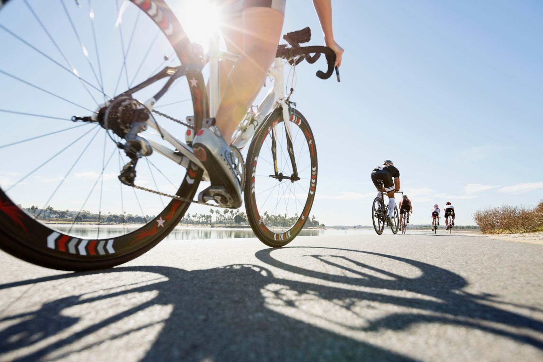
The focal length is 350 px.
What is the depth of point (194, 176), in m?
1.035
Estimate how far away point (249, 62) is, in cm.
98.0
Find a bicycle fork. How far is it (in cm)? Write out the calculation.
Location: (288, 147)
Opposite edges: (283, 104), (285, 178)
Size in the image = √((285 - 283)² + (178 - 104)²) = 74 px
True size ≈ 33.1 cm
Depth = focal length · true size / size in the image = 350 · 33.1 / 74 = 156.6 cm
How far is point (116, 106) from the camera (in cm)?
85.6
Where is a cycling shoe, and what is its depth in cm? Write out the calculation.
Location: (217, 168)
Opposite edges: (205, 128), (230, 207)
Size in the image = √((230 - 205)² + (207 - 128)²) = 83 px
True size ≈ 21.7 cm
Depth = focal length · true size / size in the image = 350 · 21.7 / 83 = 91.5 cm
